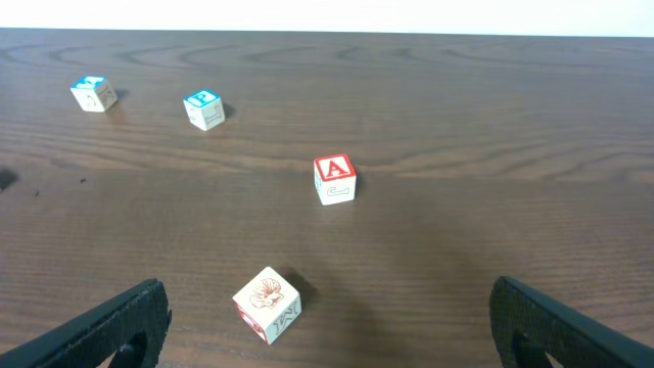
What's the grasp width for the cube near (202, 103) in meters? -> roughly 0.039m
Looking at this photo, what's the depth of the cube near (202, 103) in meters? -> roughly 0.354m
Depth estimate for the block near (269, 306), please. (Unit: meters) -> roughly 0.201m
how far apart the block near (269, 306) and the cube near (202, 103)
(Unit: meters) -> roughly 0.241m
